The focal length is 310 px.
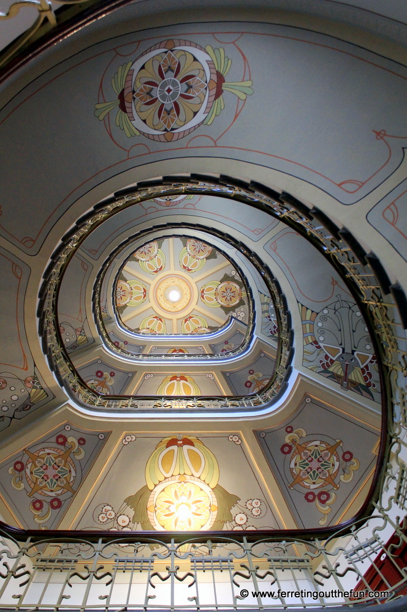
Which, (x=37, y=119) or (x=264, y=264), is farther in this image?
(x=264, y=264)

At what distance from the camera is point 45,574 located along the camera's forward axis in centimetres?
500

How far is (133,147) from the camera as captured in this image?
12.2 feet

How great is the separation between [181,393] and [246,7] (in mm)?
8846

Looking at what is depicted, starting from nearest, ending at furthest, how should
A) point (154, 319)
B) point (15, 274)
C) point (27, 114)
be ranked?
1. point (27, 114)
2. point (15, 274)
3. point (154, 319)

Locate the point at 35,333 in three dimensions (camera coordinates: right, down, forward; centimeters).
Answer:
(-284, 47, 523)

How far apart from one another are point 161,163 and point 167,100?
2.47 ft

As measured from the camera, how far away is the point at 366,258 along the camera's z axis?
377cm

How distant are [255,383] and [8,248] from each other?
7.45m

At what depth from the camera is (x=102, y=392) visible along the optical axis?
937 centimetres

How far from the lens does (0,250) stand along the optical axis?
14.4 ft

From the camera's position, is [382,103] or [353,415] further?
[353,415]

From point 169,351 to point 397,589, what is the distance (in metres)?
10.1

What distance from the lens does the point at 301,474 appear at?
19.4ft

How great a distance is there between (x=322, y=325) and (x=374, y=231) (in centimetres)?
307

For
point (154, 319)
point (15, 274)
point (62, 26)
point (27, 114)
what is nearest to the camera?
point (62, 26)

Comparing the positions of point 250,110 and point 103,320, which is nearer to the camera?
point 250,110

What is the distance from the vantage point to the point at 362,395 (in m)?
5.68

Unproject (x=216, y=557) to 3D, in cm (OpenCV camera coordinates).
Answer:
(12, 248, 305)

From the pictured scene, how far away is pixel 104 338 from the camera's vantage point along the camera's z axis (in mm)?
9789

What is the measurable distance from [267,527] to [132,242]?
25.2 feet

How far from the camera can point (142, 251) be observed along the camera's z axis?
45.7ft

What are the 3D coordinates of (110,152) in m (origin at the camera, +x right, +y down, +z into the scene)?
(-1.13, -1.86, 3.75)
